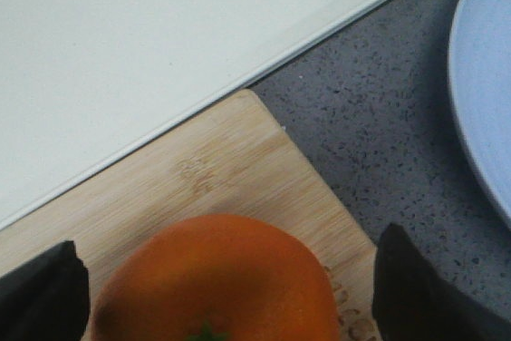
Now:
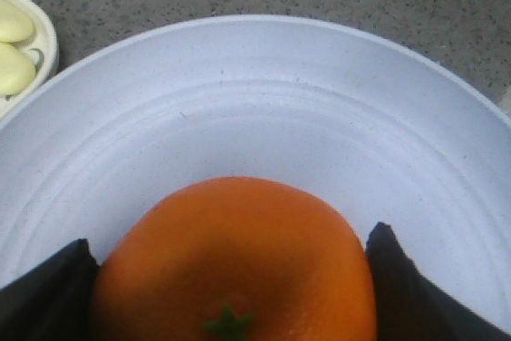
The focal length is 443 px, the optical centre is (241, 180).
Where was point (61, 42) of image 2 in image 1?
out of view
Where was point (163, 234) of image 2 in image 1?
moved
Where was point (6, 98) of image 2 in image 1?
out of view
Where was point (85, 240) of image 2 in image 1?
on the gripper
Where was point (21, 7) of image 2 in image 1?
out of view
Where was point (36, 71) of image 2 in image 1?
out of view
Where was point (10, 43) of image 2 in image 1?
out of view
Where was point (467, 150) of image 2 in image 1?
out of view
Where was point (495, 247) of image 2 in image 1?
out of view
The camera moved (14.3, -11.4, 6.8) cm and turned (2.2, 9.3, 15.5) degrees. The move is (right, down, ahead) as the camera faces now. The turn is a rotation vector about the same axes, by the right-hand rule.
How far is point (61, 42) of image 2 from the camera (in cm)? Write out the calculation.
Match in image 1: out of view, so can't triangulate
Depth by eye: about 21.4 cm
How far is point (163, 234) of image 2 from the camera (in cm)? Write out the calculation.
Match in image 1: it moved, so can't triangulate
Depth by eye: about 10.0 cm
